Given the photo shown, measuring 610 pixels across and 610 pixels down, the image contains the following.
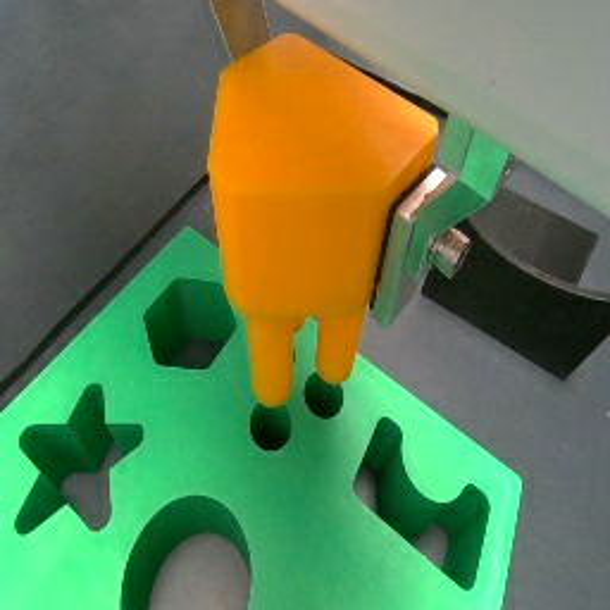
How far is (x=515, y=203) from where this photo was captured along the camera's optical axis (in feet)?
1.096

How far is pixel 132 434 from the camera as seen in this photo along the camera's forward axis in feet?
0.626

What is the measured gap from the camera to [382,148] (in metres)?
0.104

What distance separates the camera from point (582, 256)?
32.1cm

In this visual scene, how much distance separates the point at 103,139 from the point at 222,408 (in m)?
0.195

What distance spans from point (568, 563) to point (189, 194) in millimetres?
347

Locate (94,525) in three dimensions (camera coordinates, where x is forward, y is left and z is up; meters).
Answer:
(0.206, 0.114, -0.091)

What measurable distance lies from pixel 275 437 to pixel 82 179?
0.199 metres

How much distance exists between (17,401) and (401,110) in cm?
20.1

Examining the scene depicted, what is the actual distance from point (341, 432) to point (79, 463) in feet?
0.490

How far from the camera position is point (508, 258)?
26.0cm

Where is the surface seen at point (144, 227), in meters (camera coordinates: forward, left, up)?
(0.302, 0.125, 0.049)

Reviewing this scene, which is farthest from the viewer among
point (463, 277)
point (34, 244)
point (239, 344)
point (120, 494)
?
point (463, 277)

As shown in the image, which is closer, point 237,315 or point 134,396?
point 134,396

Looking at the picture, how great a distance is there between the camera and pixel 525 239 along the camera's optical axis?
1.096 feet

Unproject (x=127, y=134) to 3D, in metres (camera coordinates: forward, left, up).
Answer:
(0.295, 0.136, 0.103)

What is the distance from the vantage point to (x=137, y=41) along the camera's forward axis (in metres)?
0.303

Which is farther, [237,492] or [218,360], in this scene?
[218,360]

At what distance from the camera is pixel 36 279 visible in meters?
0.248

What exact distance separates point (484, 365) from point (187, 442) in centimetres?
22.4

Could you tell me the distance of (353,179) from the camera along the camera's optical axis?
96 millimetres

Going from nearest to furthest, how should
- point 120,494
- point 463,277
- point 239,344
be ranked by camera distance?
point 120,494, point 239,344, point 463,277

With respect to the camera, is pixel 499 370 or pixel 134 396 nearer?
pixel 134 396
